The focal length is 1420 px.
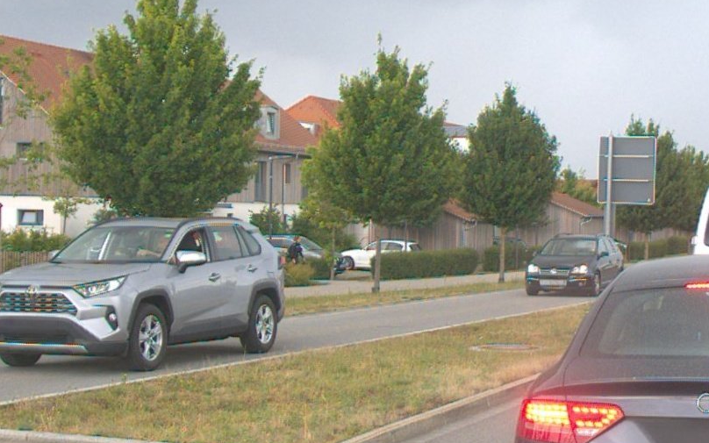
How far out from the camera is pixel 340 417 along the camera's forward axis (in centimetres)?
1059

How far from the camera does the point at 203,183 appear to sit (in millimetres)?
29614

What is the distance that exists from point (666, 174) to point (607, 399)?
69655mm

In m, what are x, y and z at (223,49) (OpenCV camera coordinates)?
(-2.77, -3.48, 30.17)

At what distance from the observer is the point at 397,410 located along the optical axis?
11.3 metres

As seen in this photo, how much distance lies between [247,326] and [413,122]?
2379cm

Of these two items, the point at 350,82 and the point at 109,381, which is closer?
the point at 109,381

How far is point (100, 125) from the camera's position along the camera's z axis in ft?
96.1

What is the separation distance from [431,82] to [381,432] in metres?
31.9

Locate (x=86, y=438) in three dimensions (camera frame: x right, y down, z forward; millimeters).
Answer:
(-1855, 1432, 9876)

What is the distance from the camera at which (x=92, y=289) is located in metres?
15.1

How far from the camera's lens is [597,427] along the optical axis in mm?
4982

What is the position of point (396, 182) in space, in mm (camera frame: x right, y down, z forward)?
(1178, -1071, 40329)

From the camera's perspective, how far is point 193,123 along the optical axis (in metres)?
31.2

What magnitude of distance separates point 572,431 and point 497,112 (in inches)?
1893

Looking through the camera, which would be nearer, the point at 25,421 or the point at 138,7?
the point at 25,421

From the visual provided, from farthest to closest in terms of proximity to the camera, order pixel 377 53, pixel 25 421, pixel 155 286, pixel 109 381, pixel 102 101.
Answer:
pixel 377 53 > pixel 102 101 > pixel 155 286 > pixel 109 381 > pixel 25 421

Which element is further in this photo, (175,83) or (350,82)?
(350,82)

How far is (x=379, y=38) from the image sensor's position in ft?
137

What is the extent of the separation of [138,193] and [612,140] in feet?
119

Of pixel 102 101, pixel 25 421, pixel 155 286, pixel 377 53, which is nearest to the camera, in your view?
pixel 25 421

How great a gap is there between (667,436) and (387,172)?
3570 centimetres

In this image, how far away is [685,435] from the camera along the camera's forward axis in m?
4.86
